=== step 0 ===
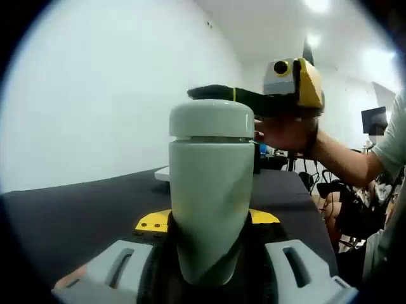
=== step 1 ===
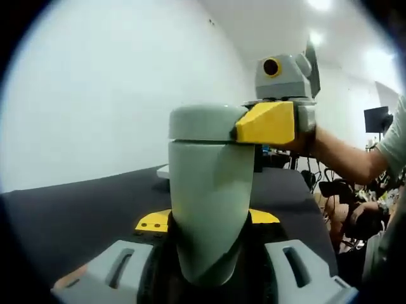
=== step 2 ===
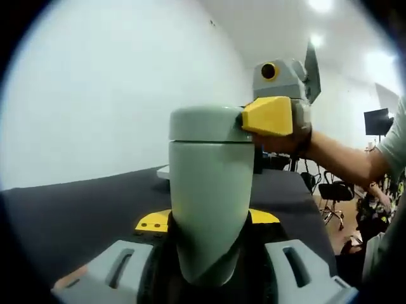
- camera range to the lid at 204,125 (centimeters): 7.1
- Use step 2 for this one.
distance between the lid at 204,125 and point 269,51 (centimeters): 258.8
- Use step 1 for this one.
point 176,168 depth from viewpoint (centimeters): 8.1
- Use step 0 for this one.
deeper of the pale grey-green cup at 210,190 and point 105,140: point 105,140
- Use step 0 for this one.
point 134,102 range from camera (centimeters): 53.8
